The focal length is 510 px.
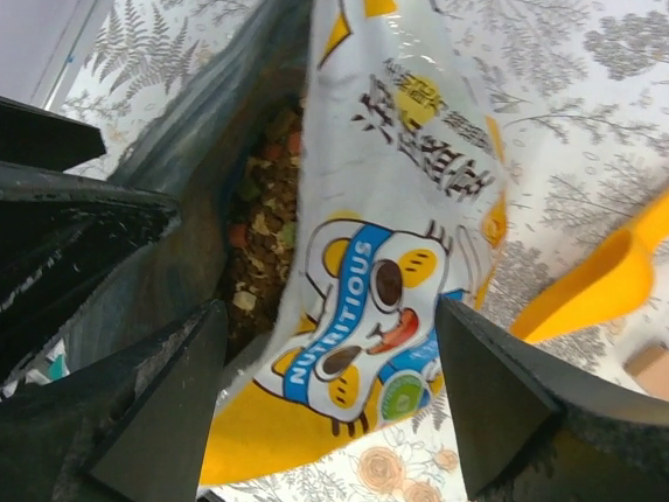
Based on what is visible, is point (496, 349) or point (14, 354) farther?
point (14, 354)

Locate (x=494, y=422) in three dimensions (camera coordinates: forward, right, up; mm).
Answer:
(96, 30, -33)

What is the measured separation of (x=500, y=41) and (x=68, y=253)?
38.7 centimetres

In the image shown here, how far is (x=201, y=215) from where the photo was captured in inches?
8.10

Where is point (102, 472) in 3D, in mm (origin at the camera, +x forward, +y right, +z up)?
(71, -33, -31)

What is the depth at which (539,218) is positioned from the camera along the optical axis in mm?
408

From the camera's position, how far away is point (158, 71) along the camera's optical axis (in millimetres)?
498

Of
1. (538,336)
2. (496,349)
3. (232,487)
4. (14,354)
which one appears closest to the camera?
(496,349)

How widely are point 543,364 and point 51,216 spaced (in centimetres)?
13.2

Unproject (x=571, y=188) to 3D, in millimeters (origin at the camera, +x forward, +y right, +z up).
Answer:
(402, 189, 50)

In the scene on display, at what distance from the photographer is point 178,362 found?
10.3 centimetres

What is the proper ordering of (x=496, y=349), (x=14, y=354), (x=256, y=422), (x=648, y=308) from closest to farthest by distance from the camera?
(x=496, y=349)
(x=14, y=354)
(x=256, y=422)
(x=648, y=308)

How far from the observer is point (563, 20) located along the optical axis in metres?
0.406

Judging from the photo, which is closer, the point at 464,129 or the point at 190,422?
the point at 190,422

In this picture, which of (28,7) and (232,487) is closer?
(232,487)

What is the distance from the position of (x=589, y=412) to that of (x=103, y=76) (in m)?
0.562

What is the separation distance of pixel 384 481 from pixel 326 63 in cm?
37.5

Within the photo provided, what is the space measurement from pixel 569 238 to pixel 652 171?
8.0 centimetres

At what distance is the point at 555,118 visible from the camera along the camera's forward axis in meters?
0.406

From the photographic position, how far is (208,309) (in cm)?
13.1

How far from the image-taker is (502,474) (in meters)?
0.093

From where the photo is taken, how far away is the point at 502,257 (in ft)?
1.357

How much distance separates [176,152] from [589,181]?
340 millimetres
